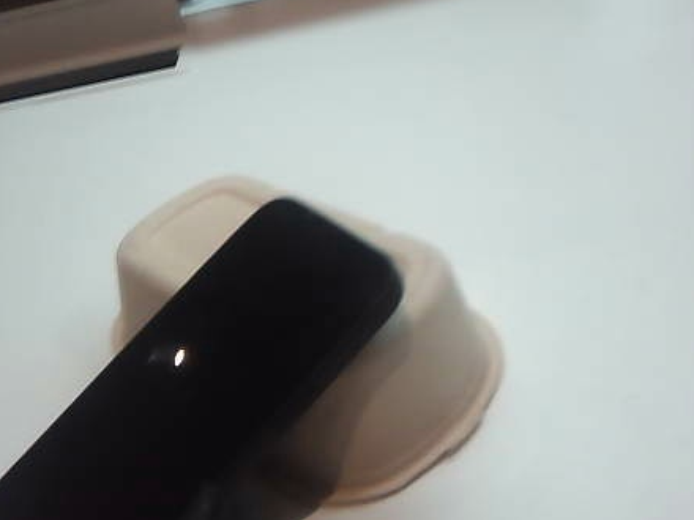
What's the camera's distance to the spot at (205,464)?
approx. 8.7in

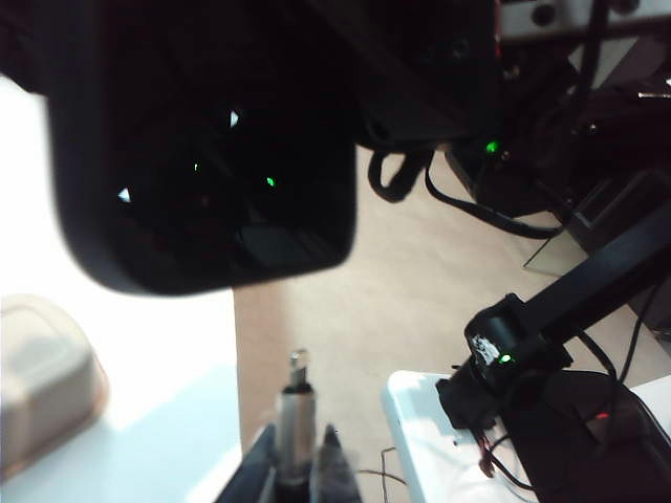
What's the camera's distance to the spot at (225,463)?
approx. 14.6in

